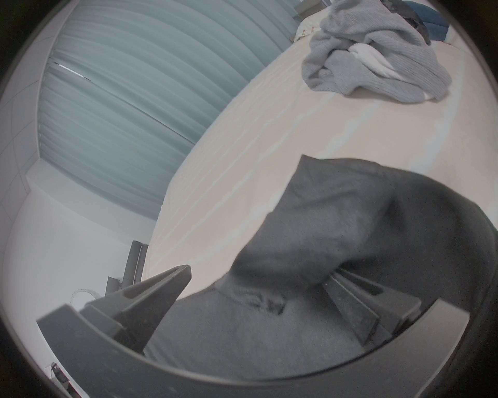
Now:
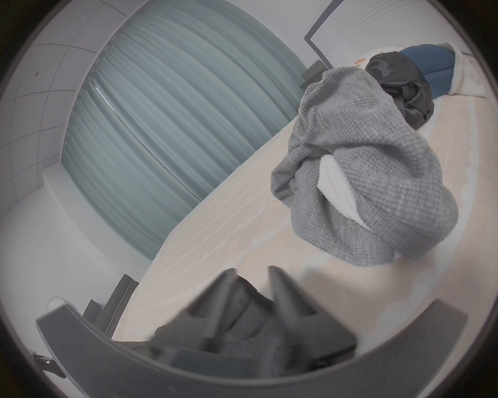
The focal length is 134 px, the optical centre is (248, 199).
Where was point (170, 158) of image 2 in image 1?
[154, 105]
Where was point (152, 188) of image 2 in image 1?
[140, 144]
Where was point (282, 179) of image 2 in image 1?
[313, 68]
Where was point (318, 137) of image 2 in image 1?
[350, 28]
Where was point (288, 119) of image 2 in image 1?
[282, 49]
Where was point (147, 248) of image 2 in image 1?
[147, 209]
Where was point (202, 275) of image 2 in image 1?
[238, 173]
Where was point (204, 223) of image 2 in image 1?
[215, 147]
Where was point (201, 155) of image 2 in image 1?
[189, 96]
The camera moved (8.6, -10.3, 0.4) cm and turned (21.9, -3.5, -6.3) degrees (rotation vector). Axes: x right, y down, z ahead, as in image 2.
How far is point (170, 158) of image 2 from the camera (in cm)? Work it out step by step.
In image 1: (154, 105)
Lens distortion: too large to triangulate
Depth by eye ~ 119.4 cm
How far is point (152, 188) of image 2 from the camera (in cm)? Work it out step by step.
In image 1: (140, 144)
Lens distortion: too large to triangulate
Depth by eye ~ 131.4 cm
